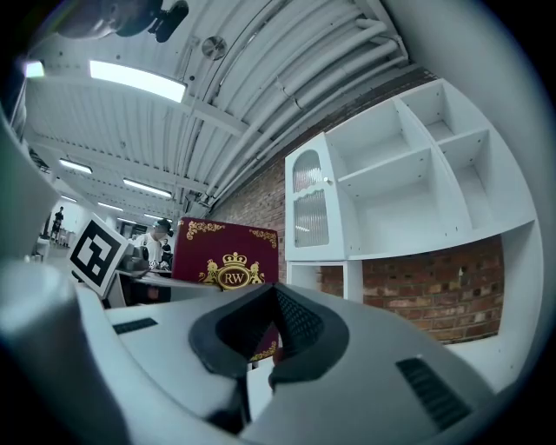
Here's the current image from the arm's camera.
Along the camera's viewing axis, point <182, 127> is 144 cm out.
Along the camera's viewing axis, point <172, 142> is 166 cm out.
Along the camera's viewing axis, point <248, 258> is 20 cm out.
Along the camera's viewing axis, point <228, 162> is 167 cm out.
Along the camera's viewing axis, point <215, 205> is 343 cm out.
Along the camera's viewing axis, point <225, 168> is 179 cm out.
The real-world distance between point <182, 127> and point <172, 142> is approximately 44 cm.
